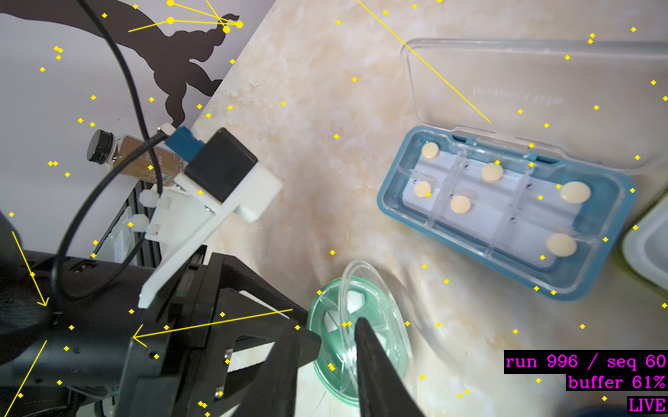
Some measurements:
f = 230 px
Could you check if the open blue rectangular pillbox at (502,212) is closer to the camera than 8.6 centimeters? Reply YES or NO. NO
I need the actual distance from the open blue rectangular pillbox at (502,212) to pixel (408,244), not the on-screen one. 6.0 centimeters
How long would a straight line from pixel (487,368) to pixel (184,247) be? 17.6 centimeters
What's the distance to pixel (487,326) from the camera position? 13.7 centimeters
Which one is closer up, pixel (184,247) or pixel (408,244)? pixel (184,247)
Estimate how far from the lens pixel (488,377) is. 13.2 centimeters
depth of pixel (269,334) 13.7 centimeters
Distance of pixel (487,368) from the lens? 13.3 centimeters
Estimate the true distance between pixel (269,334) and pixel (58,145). 48.3 centimeters
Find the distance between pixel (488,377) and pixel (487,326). 2.5 centimeters
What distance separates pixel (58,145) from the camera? 37.0 centimeters
